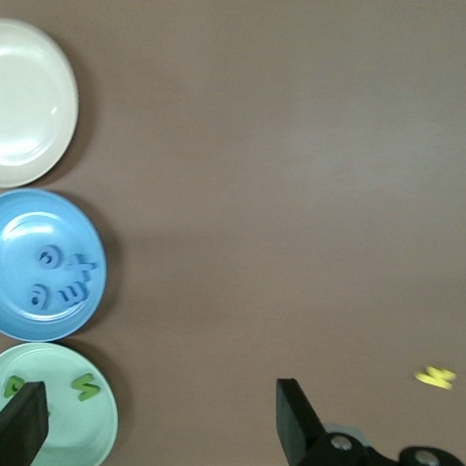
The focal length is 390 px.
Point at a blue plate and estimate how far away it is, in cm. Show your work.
Position in the image: (32, 259)
Edges: (32, 189), (32, 341)
Apparent size = 341 − 189 = 152 px
Actual size ≈ 19.6 cm
Distance = focal length × actual size / apparent size = 390 × 19.6 / 152 = 50.3 cm
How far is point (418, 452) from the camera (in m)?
0.10
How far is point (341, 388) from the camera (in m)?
0.48
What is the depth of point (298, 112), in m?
0.45
